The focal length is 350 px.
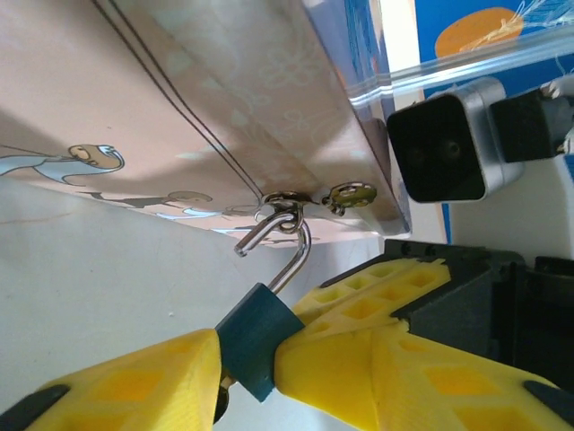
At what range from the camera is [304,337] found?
0.331 ft

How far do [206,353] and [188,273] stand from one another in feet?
0.23

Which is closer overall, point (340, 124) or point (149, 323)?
point (340, 124)

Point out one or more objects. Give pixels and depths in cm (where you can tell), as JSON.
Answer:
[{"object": "ring", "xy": [285, 201]}, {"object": "pink tin", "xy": [179, 108]}, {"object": "silvery shackle", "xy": [294, 259]}, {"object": "padlock", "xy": [256, 337], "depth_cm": 10.0}]

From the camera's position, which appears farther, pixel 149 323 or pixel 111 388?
pixel 149 323

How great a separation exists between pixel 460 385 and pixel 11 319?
0.339ft

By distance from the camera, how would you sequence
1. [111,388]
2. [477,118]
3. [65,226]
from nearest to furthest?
[111,388], [65,226], [477,118]

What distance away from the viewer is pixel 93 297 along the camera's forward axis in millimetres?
106

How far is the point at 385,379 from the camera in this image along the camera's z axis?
7.8 centimetres

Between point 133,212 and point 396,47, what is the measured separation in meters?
0.70

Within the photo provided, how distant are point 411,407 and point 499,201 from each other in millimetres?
104

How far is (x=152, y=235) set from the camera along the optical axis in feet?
0.43

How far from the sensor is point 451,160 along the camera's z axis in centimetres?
13.4

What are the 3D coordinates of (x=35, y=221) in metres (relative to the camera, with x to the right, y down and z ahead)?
(-0.067, 0.002, 0.093)

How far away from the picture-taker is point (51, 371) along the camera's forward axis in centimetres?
9.1

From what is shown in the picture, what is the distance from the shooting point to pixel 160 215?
0.439ft

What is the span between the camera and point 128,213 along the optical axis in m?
0.12

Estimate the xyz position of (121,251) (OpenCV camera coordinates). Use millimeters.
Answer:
(-56, 12, 118)
